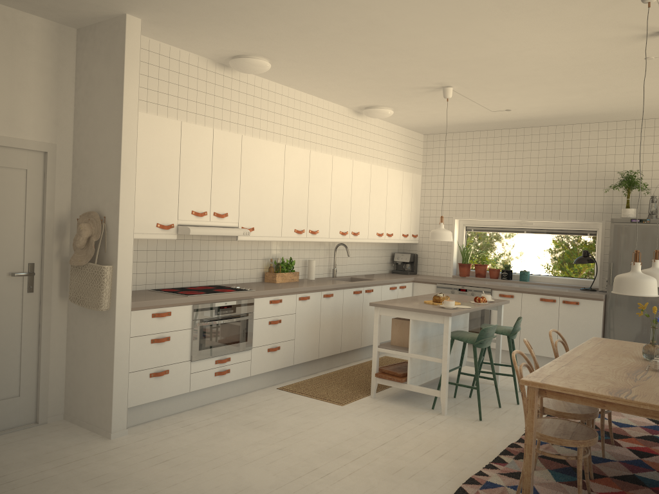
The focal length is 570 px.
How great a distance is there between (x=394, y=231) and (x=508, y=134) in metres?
1.92

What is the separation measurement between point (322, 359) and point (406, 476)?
2588 millimetres

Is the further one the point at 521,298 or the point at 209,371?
the point at 521,298

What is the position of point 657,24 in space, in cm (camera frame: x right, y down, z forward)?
(209, -139, 363)

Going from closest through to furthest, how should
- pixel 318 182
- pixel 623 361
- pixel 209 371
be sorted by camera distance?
1. pixel 623 361
2. pixel 209 371
3. pixel 318 182

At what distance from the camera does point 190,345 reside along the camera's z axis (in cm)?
451

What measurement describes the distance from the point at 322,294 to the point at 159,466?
8.85 ft

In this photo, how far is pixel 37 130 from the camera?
13.2 feet

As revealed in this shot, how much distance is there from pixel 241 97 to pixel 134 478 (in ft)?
10.7

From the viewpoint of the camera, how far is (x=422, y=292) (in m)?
7.40

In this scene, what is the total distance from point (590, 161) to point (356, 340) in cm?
347

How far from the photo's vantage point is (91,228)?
13.0 ft

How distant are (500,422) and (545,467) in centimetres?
93

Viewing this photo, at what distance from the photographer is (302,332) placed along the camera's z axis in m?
5.64

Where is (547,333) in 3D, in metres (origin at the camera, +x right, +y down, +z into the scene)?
(2.48, 1.03, 6.47)

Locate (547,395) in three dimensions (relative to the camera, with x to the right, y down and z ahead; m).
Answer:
(1.16, 0.81, 3.04)

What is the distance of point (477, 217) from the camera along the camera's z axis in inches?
297

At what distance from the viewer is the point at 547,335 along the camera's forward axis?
21.2 ft

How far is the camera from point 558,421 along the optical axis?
3.40 meters

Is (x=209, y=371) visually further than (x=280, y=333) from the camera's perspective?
No

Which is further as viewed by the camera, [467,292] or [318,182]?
[467,292]

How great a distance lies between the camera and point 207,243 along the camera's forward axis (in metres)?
5.33

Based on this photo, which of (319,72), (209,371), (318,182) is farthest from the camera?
(318,182)
